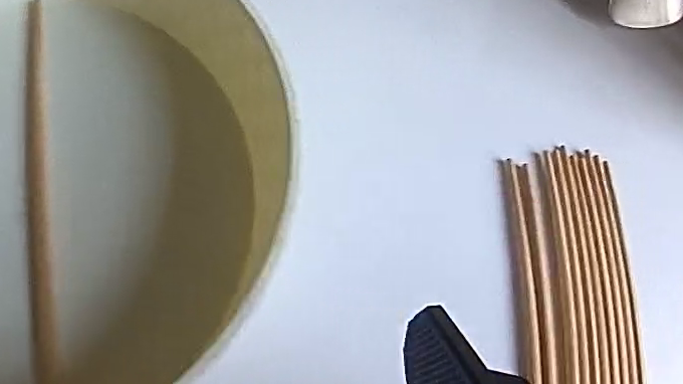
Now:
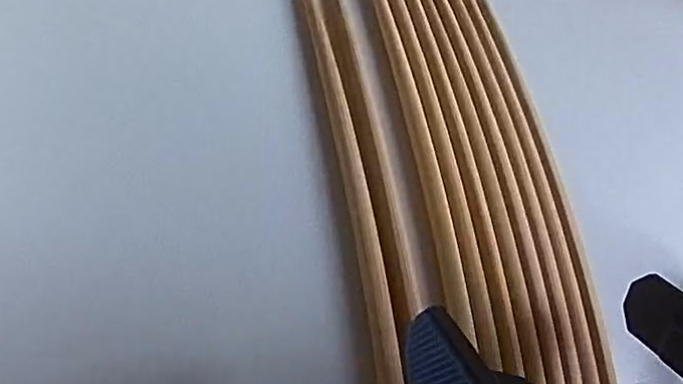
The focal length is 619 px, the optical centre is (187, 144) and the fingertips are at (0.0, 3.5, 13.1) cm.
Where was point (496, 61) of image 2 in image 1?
[612, 226]
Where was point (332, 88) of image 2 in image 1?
[521, 244]
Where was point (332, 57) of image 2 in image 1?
[522, 219]
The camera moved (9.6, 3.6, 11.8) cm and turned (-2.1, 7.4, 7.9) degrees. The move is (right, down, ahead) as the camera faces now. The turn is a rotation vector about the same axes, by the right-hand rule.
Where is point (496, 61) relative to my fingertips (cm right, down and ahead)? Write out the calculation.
In image 1: (612, 226)
Lens distortion: too large to triangulate
Estimated depth ≈ 20.8 cm
Right of the camera ≈ 11.5 cm
Down from the camera ≈ -3.1 cm
From the fingertips = (right, down, depth) - fingertips = (11.5, -3.1, 20.8) - (0.0, 3.5, 13.1) = (11.5, -6.6, 7.7) cm
Between the fingers? no
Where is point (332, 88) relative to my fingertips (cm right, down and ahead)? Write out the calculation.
In image 1: (521, 244)
Lens distortion: too large to triangulate
Estimated depth ≈ 19.8 cm
Right of the camera ≈ 4.8 cm
Down from the camera ≈ -1.8 cm
From the fingertips = (right, down, depth) - fingertips = (4.8, -1.8, 19.8) - (0.0, 3.5, 13.1) = (4.8, -5.3, 6.7) cm
Between the fingers? no
